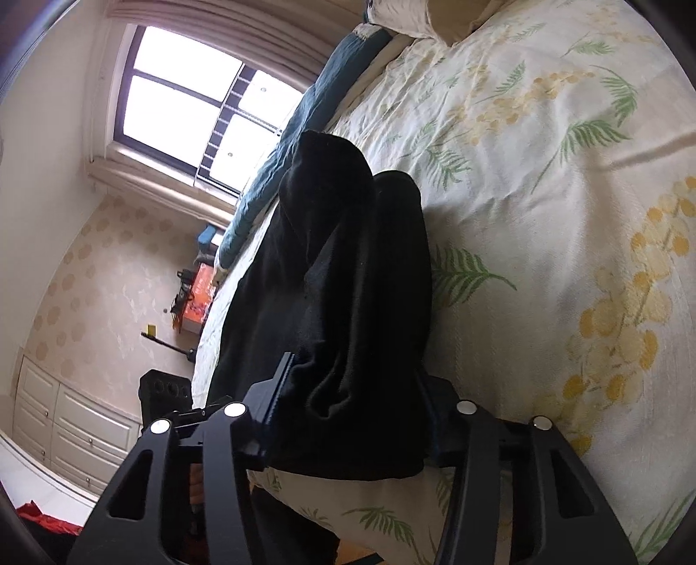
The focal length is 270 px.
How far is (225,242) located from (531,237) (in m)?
1.360

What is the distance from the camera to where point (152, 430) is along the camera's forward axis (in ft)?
0.192

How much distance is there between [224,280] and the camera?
4.742 feet

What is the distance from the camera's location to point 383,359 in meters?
0.098

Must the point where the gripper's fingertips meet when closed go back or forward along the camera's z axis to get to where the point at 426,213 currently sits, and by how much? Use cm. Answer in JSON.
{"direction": "forward", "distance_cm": 2.9}

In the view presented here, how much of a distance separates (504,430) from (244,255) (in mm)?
1131

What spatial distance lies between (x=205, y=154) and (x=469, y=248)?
224.3 cm

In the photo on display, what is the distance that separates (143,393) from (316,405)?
0.302 meters

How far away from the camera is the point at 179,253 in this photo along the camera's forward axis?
7.268ft

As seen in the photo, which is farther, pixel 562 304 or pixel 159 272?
pixel 159 272

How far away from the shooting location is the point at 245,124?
1.529 m

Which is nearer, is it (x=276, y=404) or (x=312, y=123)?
(x=276, y=404)

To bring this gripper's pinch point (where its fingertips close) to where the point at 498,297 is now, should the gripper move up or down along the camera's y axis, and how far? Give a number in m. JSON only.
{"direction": "up", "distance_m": 0.034}

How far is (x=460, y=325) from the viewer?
10.8 cm

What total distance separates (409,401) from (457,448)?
0.102 feet

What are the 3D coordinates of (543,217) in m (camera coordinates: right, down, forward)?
(0.079, -0.031, 0.087)

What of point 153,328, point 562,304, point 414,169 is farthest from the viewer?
point 153,328

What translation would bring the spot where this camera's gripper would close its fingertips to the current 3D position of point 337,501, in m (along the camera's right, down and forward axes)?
(-0.010, 0.097, 0.002)

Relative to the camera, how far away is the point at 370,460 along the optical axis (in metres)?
0.091

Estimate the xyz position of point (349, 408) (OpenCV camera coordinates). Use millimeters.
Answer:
(0, 42, 90)

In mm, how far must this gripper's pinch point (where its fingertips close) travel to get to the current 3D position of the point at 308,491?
122

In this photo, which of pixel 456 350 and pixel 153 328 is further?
pixel 153 328

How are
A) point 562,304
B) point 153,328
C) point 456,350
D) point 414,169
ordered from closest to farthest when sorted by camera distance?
point 562,304
point 456,350
point 414,169
point 153,328

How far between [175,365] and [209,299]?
68.1 centimetres

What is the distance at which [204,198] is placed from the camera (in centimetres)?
198.3

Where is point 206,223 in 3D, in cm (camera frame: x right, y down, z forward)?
(-131.9, -62.3, 213.5)

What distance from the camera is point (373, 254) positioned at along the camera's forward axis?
114 millimetres
